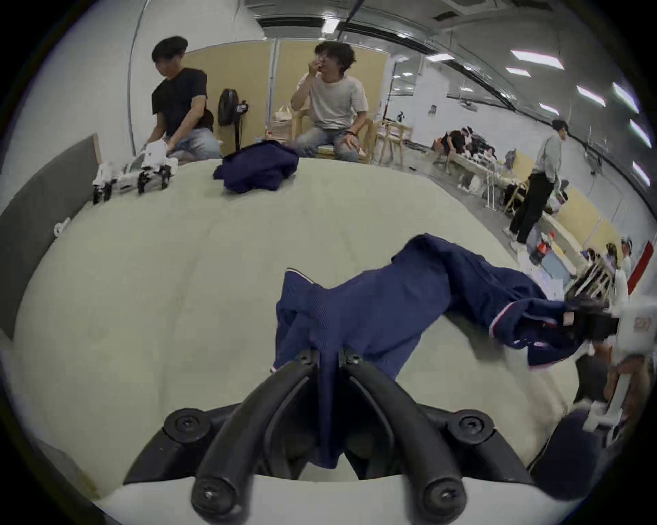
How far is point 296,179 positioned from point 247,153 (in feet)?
0.71

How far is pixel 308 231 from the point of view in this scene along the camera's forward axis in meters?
0.39

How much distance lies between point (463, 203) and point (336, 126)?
82.11 inches

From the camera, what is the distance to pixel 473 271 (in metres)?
0.24

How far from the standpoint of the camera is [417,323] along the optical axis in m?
0.21

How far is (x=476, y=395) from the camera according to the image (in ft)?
0.59

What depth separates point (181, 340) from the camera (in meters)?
0.20

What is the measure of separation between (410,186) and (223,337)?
811 millimetres

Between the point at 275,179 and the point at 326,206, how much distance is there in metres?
0.18

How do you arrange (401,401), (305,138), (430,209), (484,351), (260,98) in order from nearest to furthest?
1. (401,401)
2. (484,351)
3. (430,209)
4. (305,138)
5. (260,98)

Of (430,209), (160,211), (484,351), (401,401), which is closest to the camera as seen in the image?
(401,401)

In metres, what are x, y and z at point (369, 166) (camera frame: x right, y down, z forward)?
(0.197, -0.468, 0.848)

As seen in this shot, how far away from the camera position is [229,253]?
32.3cm

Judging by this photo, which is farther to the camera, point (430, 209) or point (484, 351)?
point (430, 209)

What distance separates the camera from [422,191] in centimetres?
70.2

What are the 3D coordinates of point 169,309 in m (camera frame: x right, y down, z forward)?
(-0.242, 0.071, 0.226)

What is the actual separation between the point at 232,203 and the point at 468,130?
524.5cm

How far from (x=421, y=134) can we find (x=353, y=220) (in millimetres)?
7878

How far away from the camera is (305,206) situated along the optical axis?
467 mm

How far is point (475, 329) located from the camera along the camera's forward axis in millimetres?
257

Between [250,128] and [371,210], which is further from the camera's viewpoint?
[250,128]

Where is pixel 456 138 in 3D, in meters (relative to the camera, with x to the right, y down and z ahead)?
(2.870, -2.785, 3.127)

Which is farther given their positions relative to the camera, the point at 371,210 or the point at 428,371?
the point at 371,210
